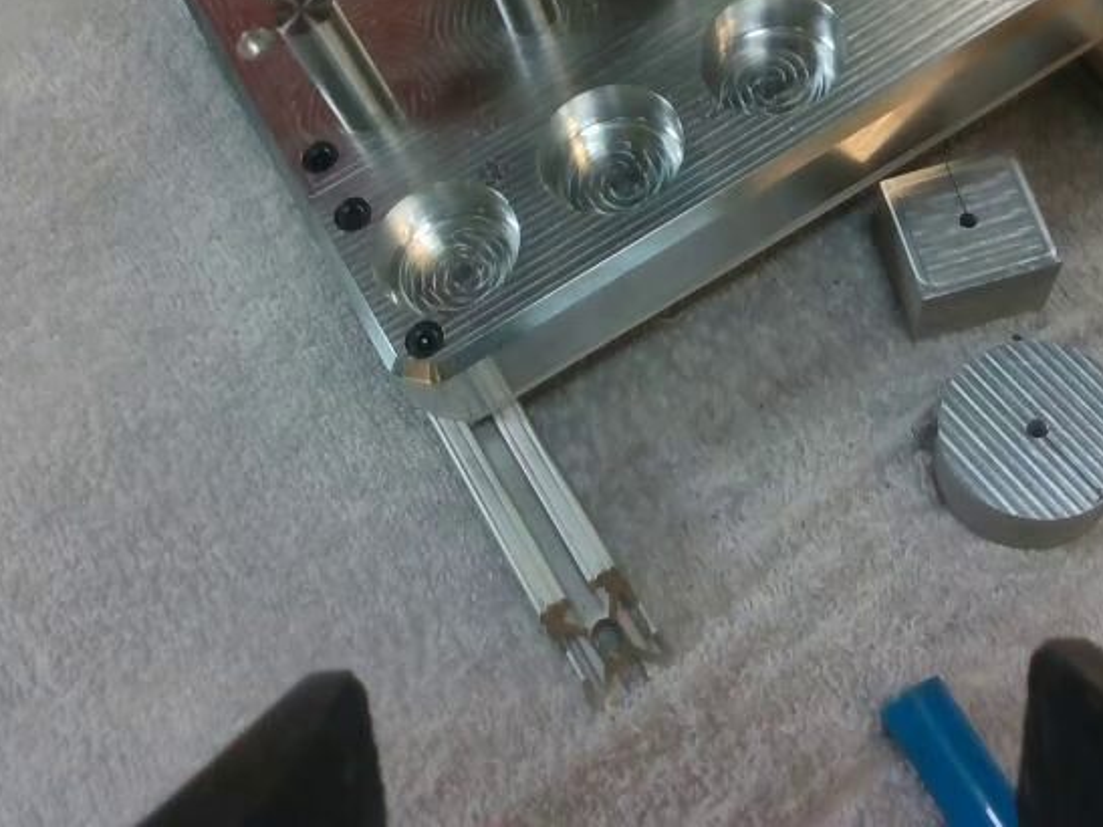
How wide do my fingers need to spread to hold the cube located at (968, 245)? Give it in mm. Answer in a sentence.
The span of the cube located at (968, 245) from edge to edge is 45 millimetres.
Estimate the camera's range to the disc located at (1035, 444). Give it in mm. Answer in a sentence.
The disc located at (1035, 444) sits 316 millimetres from the camera.
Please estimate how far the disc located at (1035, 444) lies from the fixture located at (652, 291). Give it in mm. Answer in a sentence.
The segment joining the disc located at (1035, 444) and the fixture located at (652, 291) has a length of 109 millimetres.
